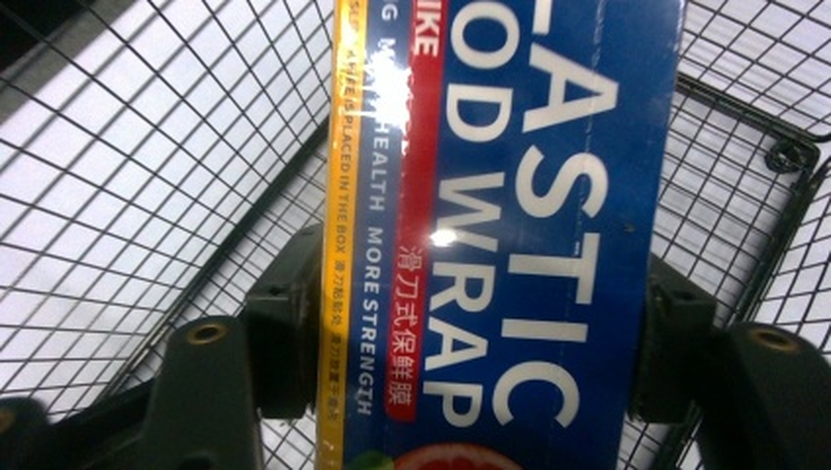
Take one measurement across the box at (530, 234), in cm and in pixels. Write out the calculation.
Actual size ≈ 4.6 cm
Opposite edges: (325, 226), (650, 240)
Size in pixels = √((650 - 325)² + (240 - 226)²) = 325 px
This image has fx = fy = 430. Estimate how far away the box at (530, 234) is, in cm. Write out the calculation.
Distance from the camera = focal length × actual size / size in pixels = 430 × 4.6 / 325 = 6.1 cm
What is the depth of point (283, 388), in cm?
6.4
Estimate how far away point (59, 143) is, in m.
0.222
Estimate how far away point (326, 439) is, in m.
0.065
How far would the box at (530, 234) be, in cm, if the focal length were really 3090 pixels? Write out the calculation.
Distance from the camera = focal length × actual size / size in pixels = 3090 × 4.6 / 325 = 43.7 cm
